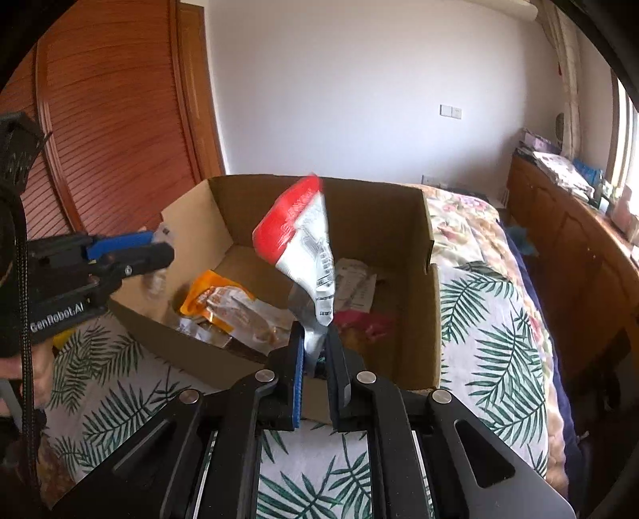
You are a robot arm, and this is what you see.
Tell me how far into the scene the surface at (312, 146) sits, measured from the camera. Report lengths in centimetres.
186.0 centimetres.
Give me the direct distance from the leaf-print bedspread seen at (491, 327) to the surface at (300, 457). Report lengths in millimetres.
264 millimetres.
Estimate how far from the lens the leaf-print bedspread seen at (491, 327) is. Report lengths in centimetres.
24.2 centimetres.
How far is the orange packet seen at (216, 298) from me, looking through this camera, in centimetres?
25.9 centimetres.
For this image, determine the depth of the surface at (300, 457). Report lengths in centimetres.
16.5 centimetres.
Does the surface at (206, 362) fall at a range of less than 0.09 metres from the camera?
No.
